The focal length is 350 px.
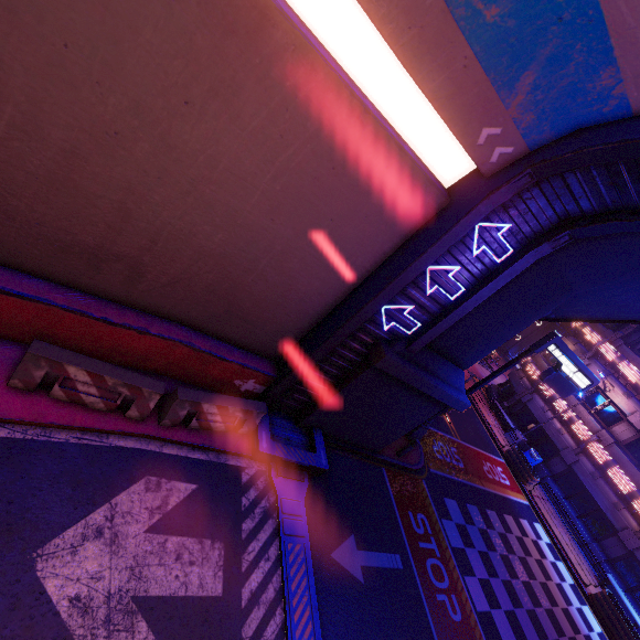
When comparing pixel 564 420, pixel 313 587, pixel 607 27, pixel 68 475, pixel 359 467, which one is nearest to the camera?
pixel 607 27

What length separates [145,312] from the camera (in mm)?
8139

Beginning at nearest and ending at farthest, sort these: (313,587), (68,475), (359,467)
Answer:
(68,475), (313,587), (359,467)

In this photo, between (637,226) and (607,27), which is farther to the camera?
(637,226)

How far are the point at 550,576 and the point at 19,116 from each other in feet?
80.2

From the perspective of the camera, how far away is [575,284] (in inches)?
374

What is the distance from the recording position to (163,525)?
6.98m

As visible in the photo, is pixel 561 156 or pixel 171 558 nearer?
pixel 561 156

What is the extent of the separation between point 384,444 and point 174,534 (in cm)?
776

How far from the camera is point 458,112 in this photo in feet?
20.0

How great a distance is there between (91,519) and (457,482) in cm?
1522

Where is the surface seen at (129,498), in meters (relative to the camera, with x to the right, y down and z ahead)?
(-3.61, 3.36, 6.87)

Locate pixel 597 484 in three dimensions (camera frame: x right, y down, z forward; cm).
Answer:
(1760, 1039, 2266)

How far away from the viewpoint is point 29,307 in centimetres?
660

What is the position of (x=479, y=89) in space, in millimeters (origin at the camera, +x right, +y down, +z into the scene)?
(2683, -3884, 5765)

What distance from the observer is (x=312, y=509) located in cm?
975

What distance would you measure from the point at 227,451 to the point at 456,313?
267 inches

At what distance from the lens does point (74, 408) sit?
7.05 m

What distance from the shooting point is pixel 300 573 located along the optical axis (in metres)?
8.24

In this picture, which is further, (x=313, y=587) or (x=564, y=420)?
(x=564, y=420)

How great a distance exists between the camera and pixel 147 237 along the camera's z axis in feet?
22.4

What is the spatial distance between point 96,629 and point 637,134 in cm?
1109

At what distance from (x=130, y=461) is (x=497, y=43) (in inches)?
386
